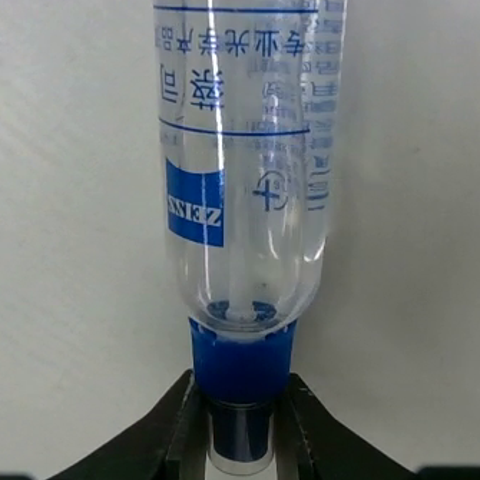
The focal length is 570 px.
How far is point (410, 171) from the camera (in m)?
0.123
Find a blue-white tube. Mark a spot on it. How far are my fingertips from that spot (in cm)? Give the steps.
Where the fingertips would meet: pixel (240, 382), depth ≈ 14.9 cm
Blue-white tube: pixel (250, 32), depth ≈ 8.3 cm
Forward = object depth − fingertip depth = 8.3 − 14.9 = -6.6 cm
Right of the fingertips ≈ 0.1 cm
Down from the fingertips ≈ -6.1 cm
Total distance = √(forward² + right² + down²) = √((-6.6)² + 0.1² + (-6.1)²) = 9.0 cm
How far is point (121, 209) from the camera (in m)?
0.133
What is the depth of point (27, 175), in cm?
13.0
